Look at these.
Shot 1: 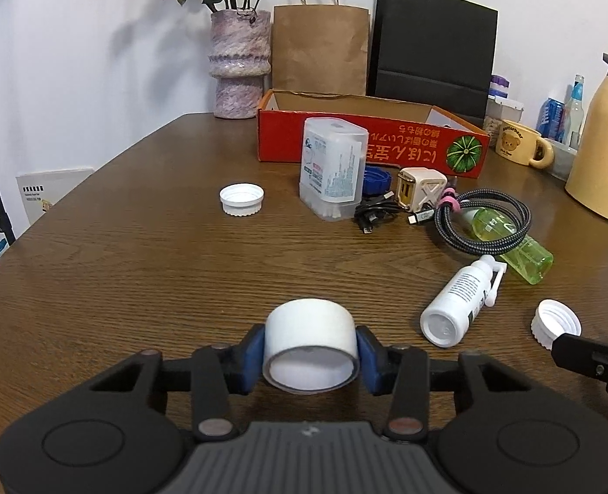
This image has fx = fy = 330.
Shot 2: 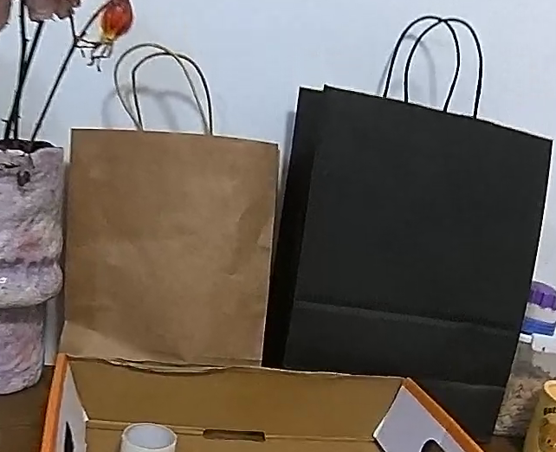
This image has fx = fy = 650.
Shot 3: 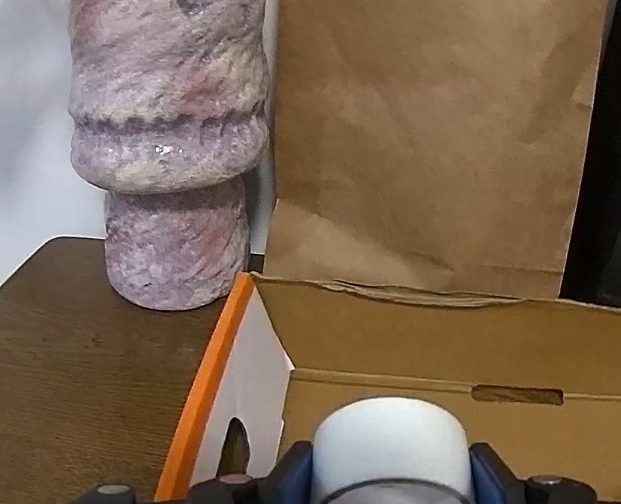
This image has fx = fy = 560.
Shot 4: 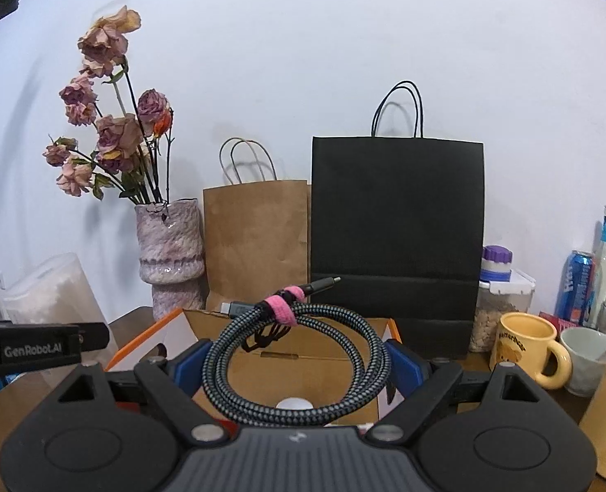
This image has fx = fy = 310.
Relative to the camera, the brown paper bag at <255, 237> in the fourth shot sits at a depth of 51.3 centimetres.
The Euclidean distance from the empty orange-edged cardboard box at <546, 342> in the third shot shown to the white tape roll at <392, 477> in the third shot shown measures 21.2 centimetres.
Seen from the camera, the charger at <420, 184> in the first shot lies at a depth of 29.6 centimetres.
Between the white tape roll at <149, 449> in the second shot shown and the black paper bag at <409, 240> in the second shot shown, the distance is 31.0 centimetres.
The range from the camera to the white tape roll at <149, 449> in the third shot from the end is 47.2 centimetres.
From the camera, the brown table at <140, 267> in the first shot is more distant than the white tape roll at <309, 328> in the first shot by 9.7 centimetres.
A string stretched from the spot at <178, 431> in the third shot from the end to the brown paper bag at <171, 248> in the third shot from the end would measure 17.4 centimetres.
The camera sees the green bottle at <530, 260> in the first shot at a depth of 22.0 centimetres.
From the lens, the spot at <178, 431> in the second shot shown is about 55.7 centimetres away.
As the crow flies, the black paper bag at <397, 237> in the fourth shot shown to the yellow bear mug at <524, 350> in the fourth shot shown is 24.2 centimetres.
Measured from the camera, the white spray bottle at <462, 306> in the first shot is 16.8 centimetres away.
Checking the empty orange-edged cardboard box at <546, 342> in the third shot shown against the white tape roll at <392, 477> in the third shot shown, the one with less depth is the white tape roll.
